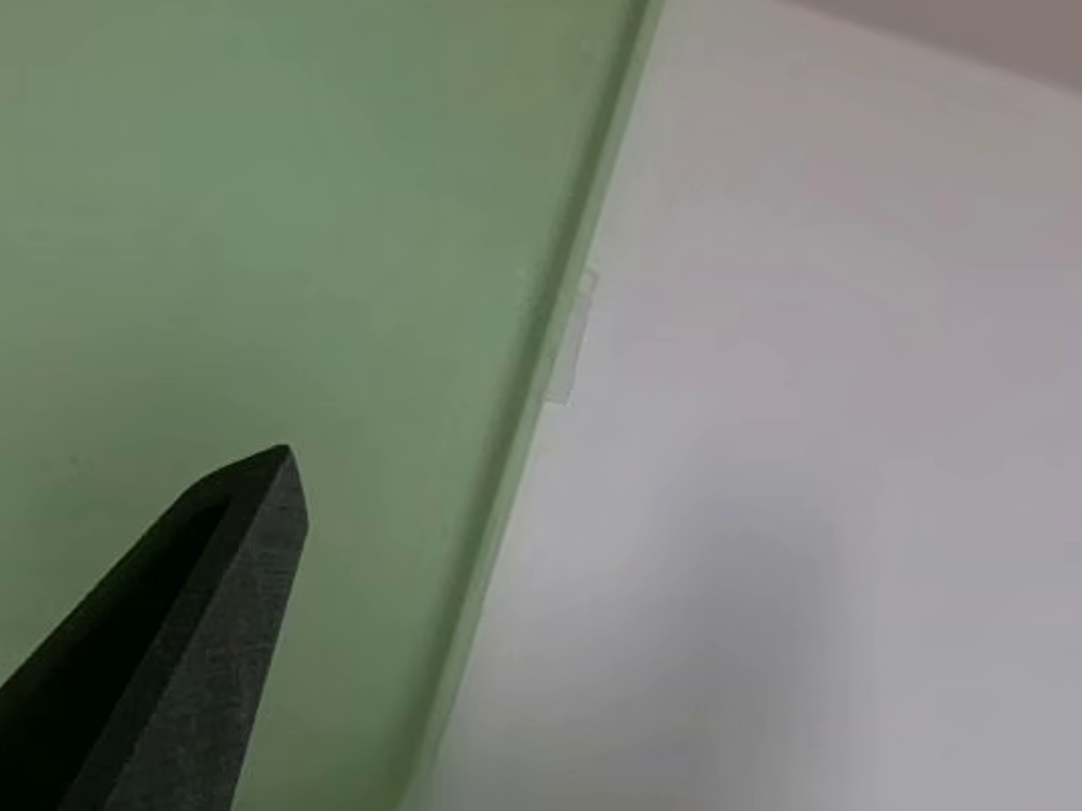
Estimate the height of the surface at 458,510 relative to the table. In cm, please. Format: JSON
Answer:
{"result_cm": 0.0}
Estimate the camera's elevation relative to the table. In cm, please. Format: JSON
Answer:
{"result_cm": 22.3}
